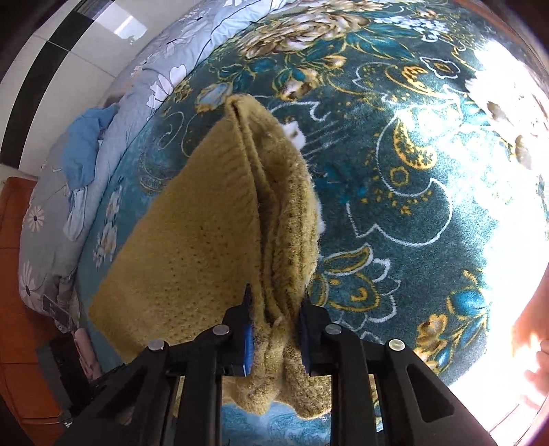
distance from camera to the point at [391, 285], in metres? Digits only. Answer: 0.142
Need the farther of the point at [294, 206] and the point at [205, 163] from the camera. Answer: point at [205, 163]
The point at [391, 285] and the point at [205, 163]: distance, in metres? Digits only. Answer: 0.191
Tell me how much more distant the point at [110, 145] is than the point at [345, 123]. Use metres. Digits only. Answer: 0.191
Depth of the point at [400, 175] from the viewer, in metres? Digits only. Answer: 0.147
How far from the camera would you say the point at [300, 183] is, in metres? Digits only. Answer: 0.132
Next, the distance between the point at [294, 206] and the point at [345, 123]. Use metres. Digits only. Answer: 0.115
